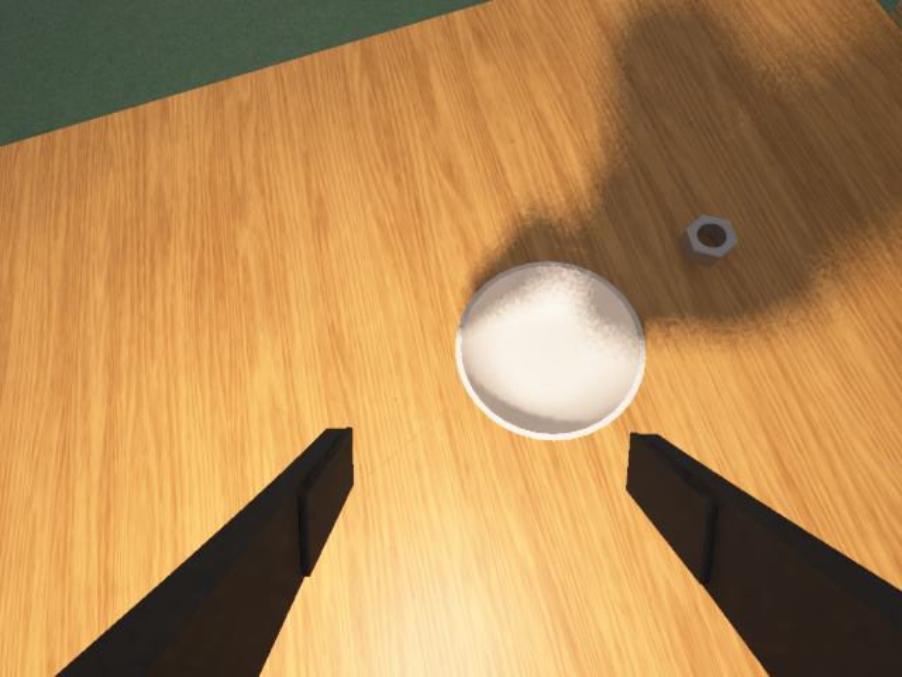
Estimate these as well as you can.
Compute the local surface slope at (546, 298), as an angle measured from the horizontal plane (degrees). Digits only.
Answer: 45
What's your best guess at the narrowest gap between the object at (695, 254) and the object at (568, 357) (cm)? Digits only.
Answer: 6.1
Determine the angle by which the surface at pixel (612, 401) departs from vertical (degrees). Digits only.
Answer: 29
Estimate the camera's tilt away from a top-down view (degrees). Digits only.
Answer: 19
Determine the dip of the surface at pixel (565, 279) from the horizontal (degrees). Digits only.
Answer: 62
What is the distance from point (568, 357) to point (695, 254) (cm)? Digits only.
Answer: 9.9
